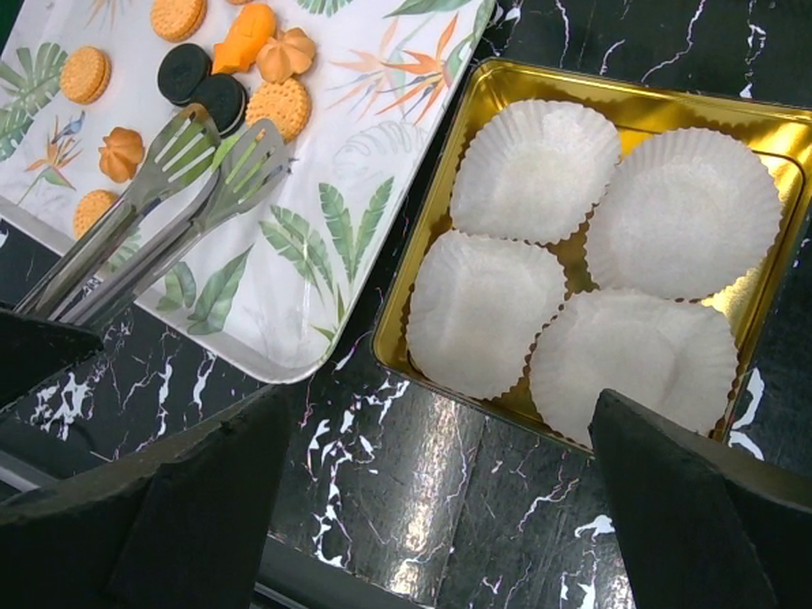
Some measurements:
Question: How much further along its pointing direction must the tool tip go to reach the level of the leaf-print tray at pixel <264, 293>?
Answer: Something like 6.8in.

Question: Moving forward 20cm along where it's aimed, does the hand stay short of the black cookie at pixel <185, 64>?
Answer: yep

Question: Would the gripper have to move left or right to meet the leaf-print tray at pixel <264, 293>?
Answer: I'm going with left.

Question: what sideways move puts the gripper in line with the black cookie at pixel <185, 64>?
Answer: My estimate is 7.4in to the left.

